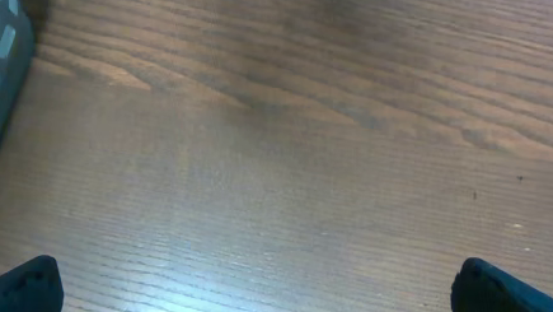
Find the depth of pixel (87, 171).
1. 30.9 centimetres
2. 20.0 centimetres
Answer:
1
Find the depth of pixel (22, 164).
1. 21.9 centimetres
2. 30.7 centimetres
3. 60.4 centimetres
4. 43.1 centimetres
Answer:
2
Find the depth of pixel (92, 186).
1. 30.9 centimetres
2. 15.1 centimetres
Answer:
1
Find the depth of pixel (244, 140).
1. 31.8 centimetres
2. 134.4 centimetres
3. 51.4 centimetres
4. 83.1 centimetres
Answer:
1
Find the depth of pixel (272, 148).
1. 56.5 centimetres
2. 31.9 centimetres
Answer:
2
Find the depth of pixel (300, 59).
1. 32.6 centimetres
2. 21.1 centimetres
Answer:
1
